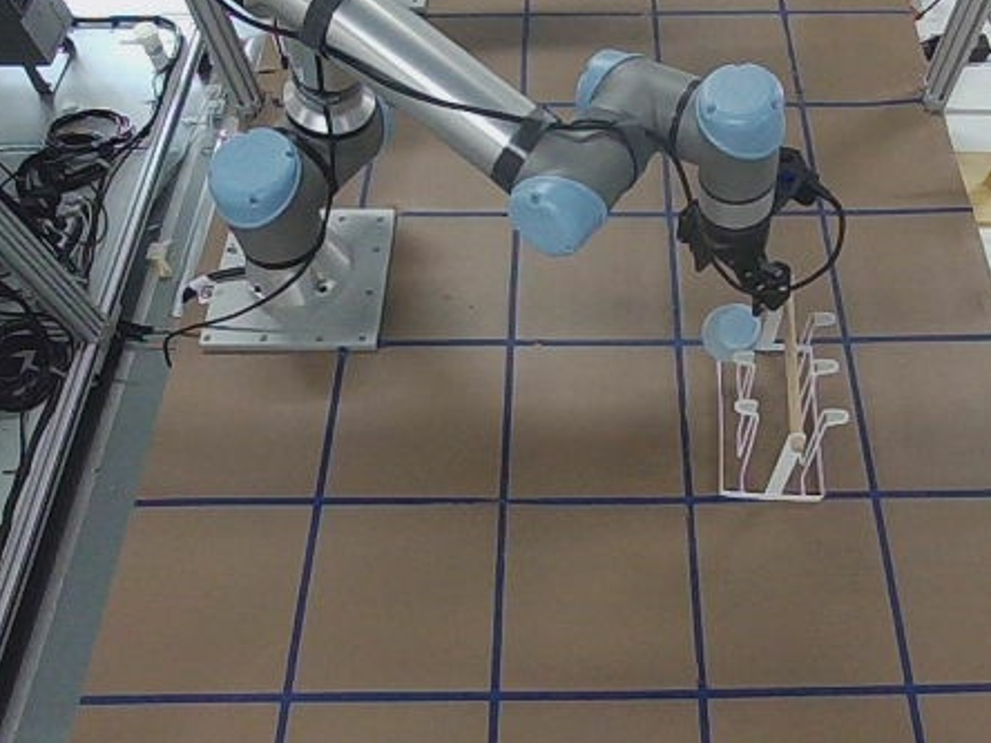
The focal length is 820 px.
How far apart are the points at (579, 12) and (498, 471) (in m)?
0.935
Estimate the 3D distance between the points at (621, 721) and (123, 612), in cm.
61.1
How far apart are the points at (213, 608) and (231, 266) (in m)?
0.506
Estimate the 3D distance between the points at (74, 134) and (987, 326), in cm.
237.4
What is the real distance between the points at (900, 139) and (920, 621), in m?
0.803
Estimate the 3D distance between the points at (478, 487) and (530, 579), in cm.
14.0
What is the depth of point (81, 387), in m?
1.914
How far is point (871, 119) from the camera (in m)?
1.396
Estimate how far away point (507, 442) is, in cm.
110.2
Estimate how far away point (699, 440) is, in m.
1.102
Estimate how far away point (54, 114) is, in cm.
231.7
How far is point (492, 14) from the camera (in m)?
1.534
